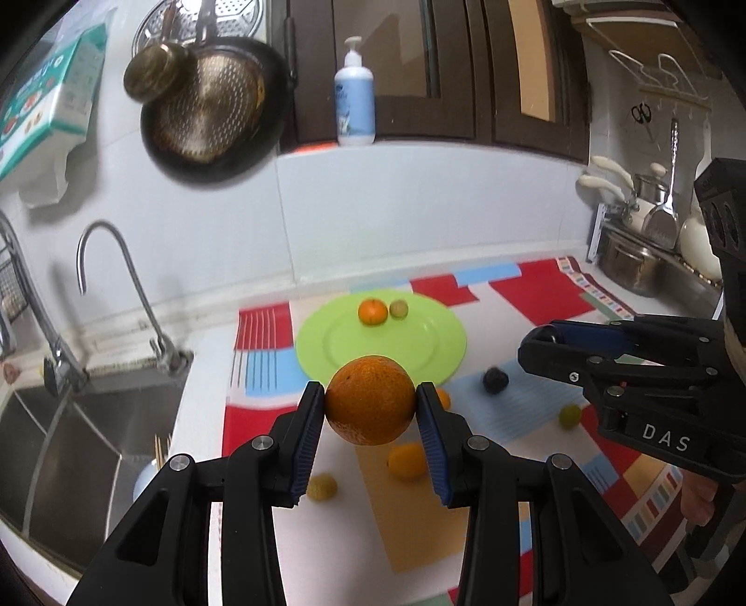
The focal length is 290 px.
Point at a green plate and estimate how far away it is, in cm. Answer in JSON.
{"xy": [428, 341], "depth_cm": 36.5}
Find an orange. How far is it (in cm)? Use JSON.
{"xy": [369, 402], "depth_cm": 9.8}
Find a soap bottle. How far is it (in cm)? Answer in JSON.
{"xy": [353, 80], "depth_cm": 30.3}
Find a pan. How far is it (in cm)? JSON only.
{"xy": [205, 133], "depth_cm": 26.1}
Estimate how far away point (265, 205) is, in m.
0.374
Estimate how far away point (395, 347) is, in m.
0.364
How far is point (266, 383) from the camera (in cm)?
32.2
